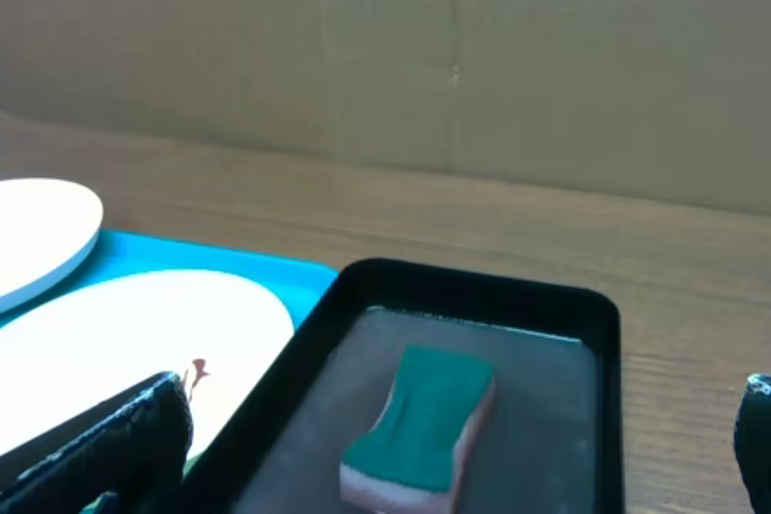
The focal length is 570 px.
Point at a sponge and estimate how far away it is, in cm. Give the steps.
Pixel: (403, 462)
Opposite edges: (378, 417), (470, 451)
Span in the image = sqrt((470 - 378)**2 + (451 - 417)**2) = 98 px
Actual span ~ 5.0 cm
Distance = focal length * actual span / span in the image = 570 * 5.0 / 98 = 29.1 cm
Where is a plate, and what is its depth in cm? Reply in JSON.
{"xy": [196, 323], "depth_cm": 38.3}
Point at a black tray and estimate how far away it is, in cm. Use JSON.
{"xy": [396, 294], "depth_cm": 41.0}
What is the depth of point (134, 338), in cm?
37.2
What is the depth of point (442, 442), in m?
0.28
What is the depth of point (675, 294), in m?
0.45
